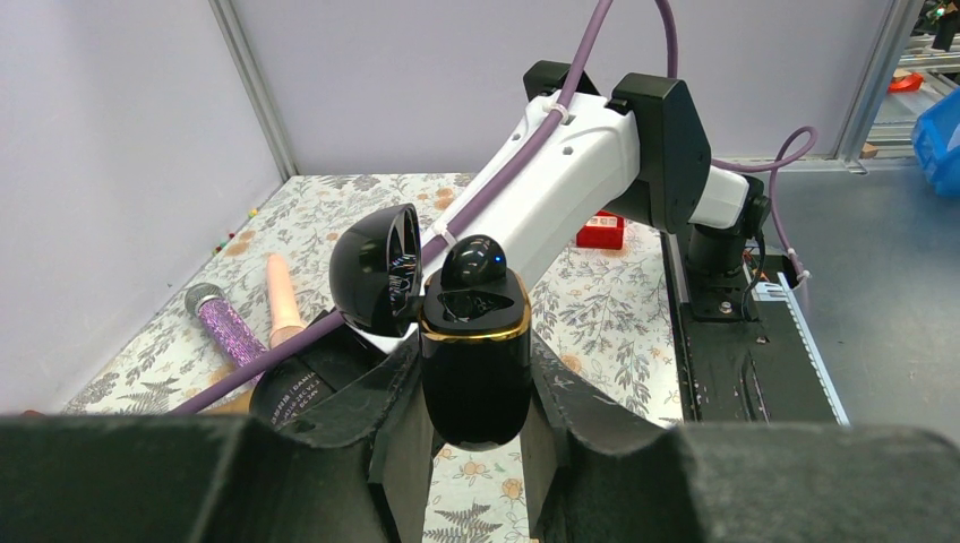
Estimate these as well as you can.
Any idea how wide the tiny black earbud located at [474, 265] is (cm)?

1.3 centimeters wide.

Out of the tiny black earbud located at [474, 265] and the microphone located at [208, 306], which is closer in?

The tiny black earbud, by the look of it.

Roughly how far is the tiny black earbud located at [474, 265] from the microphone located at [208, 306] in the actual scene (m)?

Just about 0.636 meters.

